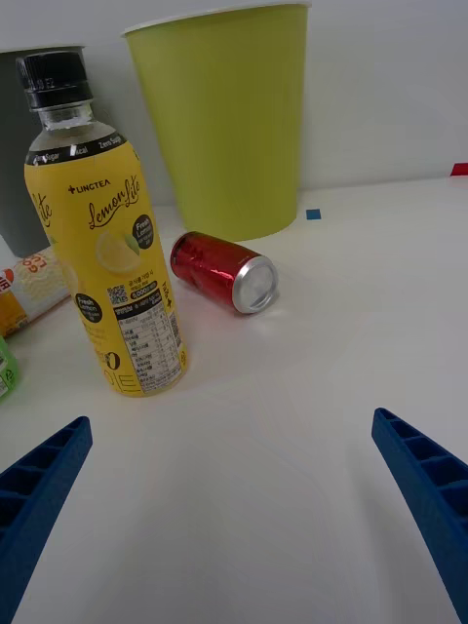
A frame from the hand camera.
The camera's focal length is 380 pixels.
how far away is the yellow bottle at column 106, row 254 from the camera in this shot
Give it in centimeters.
21.0 cm.
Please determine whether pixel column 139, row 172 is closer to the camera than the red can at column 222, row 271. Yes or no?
Yes.
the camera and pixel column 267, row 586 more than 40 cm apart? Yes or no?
No.
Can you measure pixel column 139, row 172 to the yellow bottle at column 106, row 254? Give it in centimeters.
5.0 cm.
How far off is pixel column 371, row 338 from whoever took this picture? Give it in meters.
0.296 m.
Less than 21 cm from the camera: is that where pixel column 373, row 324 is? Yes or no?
No.
